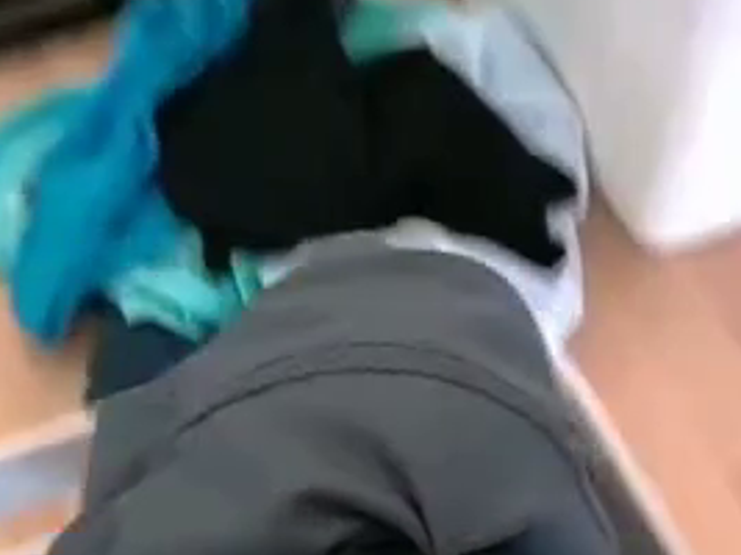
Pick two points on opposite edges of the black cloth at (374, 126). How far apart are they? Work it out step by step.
Physical size ≈ 19.9 cm
Opposite edges: (159, 128), (506, 125)
Size in pixels = √((506 − 159)² + (128 − 125)²) = 347 px
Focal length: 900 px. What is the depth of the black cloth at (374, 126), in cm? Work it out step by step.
Distance = focal length × physical size ÷ size in pixels = 900 × 19.9 ÷ 347 = 51.6 cm
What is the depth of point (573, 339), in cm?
52.7
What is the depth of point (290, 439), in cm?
10.2
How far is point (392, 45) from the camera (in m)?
0.529
